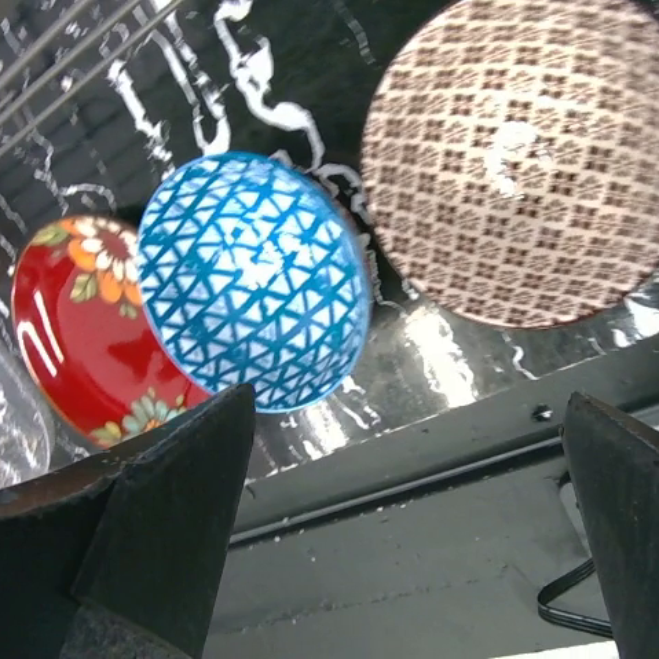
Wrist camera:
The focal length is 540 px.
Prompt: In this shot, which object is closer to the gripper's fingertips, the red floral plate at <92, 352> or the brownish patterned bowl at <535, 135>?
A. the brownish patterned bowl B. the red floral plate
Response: A.

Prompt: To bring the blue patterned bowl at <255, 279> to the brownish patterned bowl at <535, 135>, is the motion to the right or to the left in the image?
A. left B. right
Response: B.

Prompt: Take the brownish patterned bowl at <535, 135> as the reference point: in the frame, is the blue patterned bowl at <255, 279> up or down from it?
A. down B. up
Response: A.

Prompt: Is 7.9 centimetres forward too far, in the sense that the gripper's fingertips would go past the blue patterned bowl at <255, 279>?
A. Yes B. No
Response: B.

